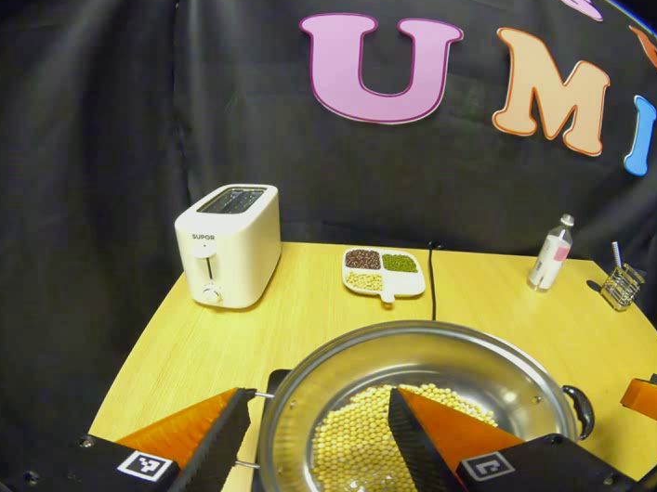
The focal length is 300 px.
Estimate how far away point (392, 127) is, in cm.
52.4
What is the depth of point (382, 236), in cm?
68.4
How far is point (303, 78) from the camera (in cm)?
47.5
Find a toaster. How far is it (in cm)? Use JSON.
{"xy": [228, 230], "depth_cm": 36.3}
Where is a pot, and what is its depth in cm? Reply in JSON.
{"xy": [409, 351], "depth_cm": 25.7}
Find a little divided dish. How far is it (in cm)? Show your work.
Position in the image: (380, 269)
Edge pixels: (342, 272), (422, 278)
Size in pixels = sqrt((422 - 342)^2 + (278 - 272)^2) = 80 px
Real size ≈ 15.2 cm
Depth = focal length * real size / size in pixels = 300 * 15.2 / 80 = 57.0 cm
